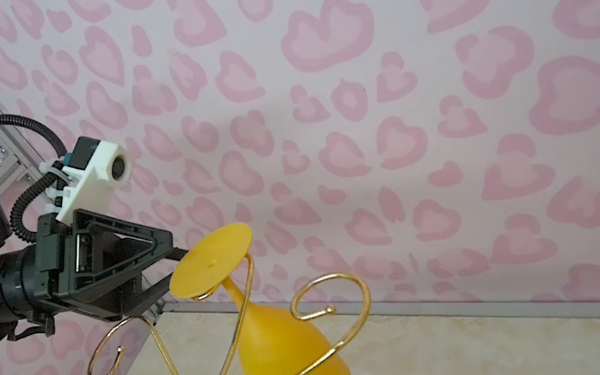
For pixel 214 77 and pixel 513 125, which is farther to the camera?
pixel 214 77

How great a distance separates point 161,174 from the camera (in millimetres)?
741

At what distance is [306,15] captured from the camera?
0.51m

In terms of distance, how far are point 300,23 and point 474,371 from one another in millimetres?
417

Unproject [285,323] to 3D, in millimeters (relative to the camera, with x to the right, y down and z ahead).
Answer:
(-12, 105, 375)

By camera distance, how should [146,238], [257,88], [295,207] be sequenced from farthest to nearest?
[295,207]
[257,88]
[146,238]

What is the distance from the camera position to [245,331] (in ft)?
1.21

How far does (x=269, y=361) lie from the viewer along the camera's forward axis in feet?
1.18

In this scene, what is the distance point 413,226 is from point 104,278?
1.348 feet

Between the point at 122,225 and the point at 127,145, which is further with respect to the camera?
the point at 127,145

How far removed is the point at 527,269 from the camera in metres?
0.60

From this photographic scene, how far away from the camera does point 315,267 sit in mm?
742

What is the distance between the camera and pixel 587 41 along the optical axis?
0.44m

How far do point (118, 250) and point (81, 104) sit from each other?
420mm

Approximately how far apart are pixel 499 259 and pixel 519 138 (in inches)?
6.33

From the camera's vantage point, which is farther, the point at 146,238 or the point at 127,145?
the point at 127,145

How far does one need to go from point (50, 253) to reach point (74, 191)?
54 mm

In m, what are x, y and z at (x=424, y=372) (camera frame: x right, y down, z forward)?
(0.153, 0.220, 0.590)

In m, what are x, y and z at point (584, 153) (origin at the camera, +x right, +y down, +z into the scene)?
(0.264, -0.025, 0.499)

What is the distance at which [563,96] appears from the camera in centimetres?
47.5

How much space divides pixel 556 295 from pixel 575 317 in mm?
40

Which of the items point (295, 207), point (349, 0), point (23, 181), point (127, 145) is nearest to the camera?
point (349, 0)

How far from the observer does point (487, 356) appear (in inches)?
22.64
